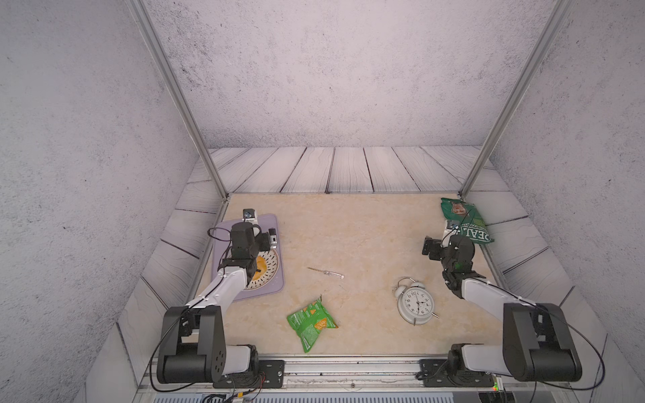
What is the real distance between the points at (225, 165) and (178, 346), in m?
0.860
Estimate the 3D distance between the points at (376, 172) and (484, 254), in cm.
56.6
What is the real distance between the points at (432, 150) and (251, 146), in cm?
77.3
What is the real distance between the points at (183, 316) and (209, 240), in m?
0.720
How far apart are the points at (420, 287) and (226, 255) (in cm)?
63.3
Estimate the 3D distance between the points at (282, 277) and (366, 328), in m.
0.349
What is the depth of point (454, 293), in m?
0.684
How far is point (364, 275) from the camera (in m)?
0.956
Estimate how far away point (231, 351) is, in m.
0.555
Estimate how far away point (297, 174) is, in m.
1.186
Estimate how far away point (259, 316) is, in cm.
86.1
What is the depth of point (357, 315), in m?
0.862
